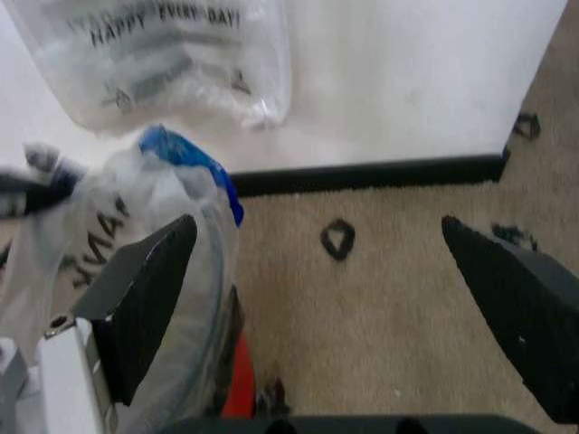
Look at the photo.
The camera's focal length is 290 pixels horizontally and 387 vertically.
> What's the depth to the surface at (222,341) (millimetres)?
255
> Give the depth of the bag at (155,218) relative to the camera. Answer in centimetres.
26.9
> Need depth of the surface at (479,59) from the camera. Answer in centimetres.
43.0
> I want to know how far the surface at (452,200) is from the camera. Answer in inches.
22.1
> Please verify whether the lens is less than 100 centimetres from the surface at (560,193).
Yes
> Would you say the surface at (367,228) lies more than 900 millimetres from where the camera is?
No
